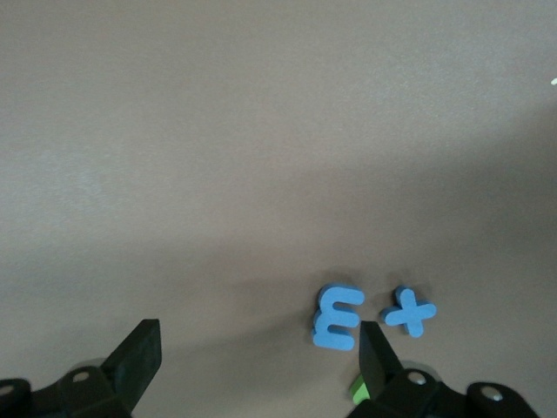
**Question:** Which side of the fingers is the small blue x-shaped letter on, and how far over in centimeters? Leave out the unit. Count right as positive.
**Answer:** 8.6

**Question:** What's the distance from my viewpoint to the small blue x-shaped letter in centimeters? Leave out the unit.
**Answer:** 19.3

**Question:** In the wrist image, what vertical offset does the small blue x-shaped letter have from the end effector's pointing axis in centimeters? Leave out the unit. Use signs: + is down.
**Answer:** -0.3

